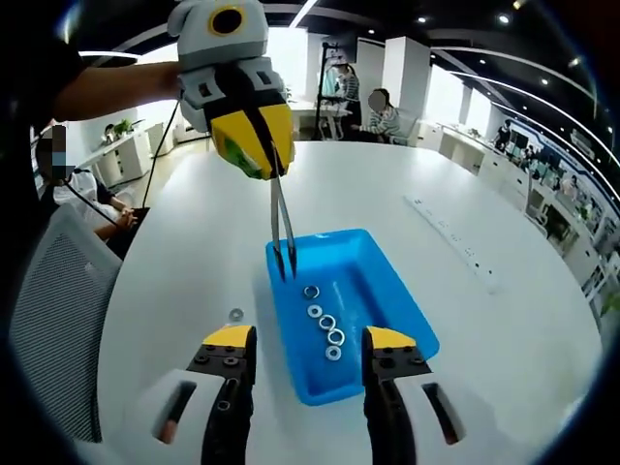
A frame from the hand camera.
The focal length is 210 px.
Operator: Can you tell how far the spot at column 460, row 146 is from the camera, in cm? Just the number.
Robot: 230.7
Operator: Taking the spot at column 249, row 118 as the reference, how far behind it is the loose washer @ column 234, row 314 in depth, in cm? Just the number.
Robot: 10.1
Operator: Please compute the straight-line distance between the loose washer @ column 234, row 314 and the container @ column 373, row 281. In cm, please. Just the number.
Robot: 16.2
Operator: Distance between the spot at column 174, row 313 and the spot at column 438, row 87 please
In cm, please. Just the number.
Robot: 549.4
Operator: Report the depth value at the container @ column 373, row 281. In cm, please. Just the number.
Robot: 22.9
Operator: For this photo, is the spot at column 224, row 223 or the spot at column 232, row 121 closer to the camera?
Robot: spot at column 232, row 121
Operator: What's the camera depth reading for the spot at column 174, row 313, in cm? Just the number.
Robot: 19.2
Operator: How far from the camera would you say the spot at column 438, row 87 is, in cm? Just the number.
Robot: 306.6
